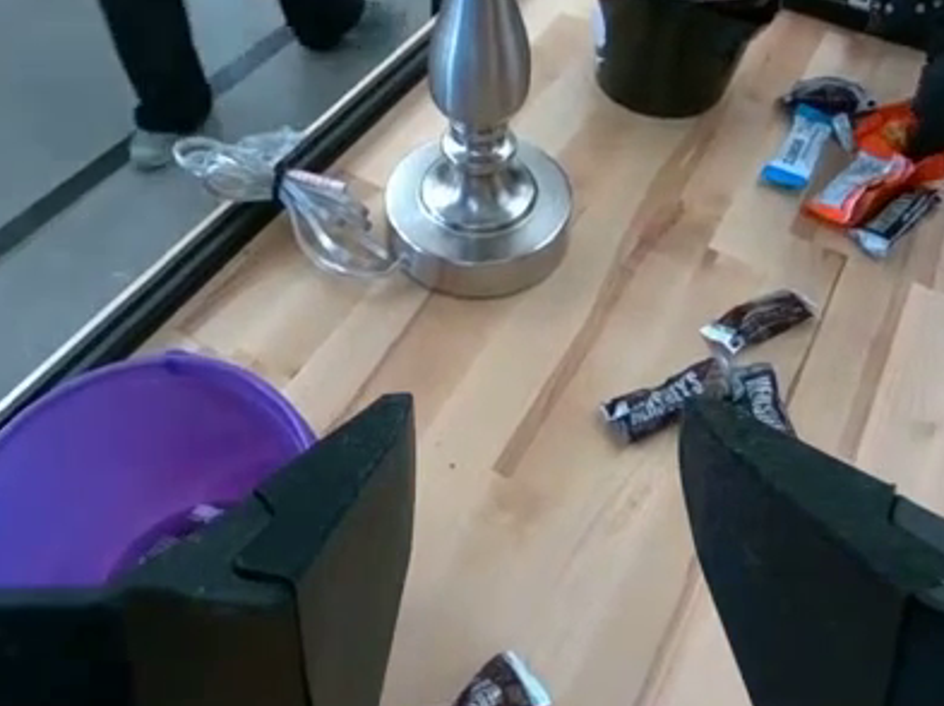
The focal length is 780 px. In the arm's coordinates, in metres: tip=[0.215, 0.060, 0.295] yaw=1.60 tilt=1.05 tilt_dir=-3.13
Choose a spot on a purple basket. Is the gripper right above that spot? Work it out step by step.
Purple basket: pixel (116, 491)
Going straight down, the gripper lands: below the picture
Offset right in the picture ≈ -0.179 m
Offset up in the picture ≈ 0.115 m
Picture right, in the arm's axes = (cos(yaw), sin(yaw)) = (cos(1.60), sin(1.60)) = (-0.029, 1.000)
Picture up, in the arm's axes = (-sin(yaw), cos(yaw)) = (-1.000, -0.029)
Move = offset right · picture right + offset up · picture up = -0.179 · (-0.029, 1.000) + 0.115 · (-1.000, -0.029) = (-0.110, -0.182) m
Target = tip + move = (0.215, 0.060) + (-0.110, -0.182) = (0.105, -0.122) m
Length of the move = √((-0.110)² + (-0.182)²) = 0.213 m
Lined up (within 0.02 m)? 0.213 ≥ 0.02, so no
